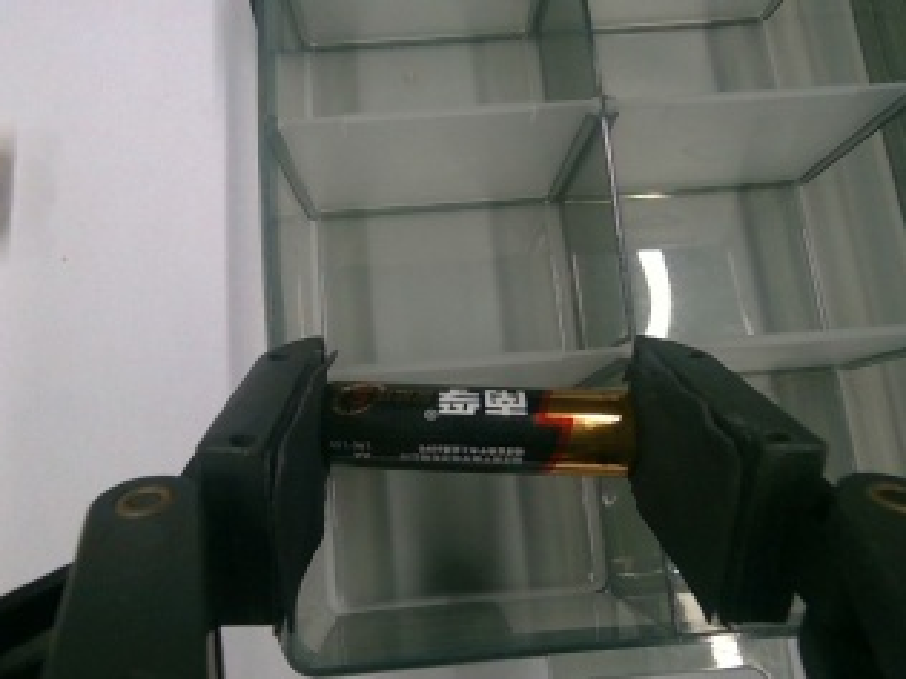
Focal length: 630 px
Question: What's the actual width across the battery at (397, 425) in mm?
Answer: 11 millimetres

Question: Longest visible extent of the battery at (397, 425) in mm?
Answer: 42 millimetres

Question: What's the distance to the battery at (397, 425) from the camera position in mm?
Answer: 84 millimetres

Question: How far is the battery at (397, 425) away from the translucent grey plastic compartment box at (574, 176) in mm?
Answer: 86 millimetres

